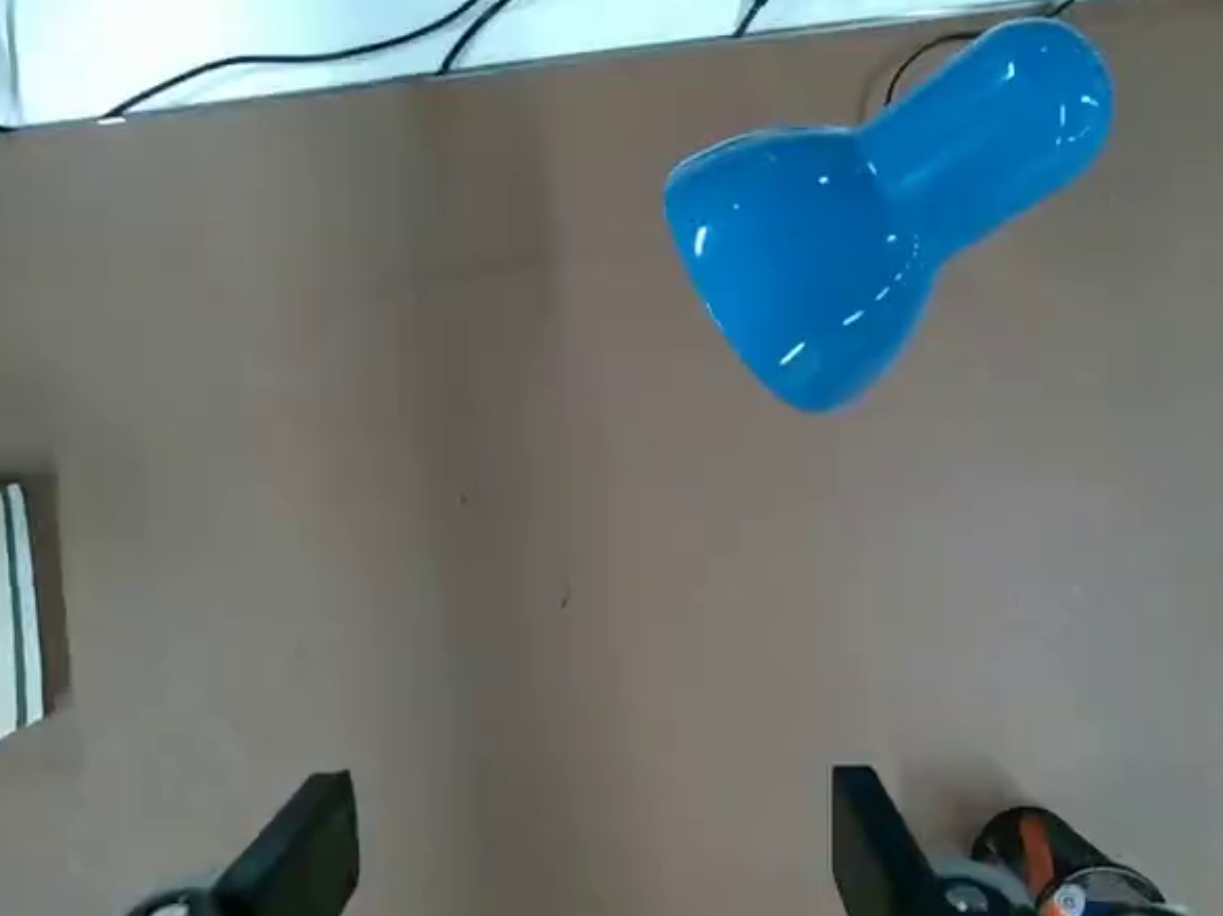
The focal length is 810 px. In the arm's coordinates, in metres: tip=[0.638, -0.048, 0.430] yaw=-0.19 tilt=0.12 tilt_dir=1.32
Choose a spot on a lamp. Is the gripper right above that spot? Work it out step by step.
Lamp: pixel (817, 234)
Where the gripper would land: (631, 570)
Offset right in the picture ≈ 0.066 m
Offset up in the picture ≈ 0.138 m
Picture right, in the arm's axes = (cos(yaw), sin(yaw)) = (cos(-0.19), sin(-0.19)) = (0.982, -0.189)
Picture up, in the arm's axes = (-sin(yaw), cos(yaw)) = (0.189, 0.982)
Move = offset right * picture right + offset up * picture up = 0.066 * (0.982, -0.189) + 0.138 * (0.189, 0.982) = (0.091, 0.123) m
Target = tip + move = (0.638, -0.048) + (0.091, 0.123) = (0.729, 0.075) m
Distance to move = sqrt(0.091^2 + 0.123^2) = 0.153 m
Lined up (within 0.02 m)? 0.153 >= 0.02, so no
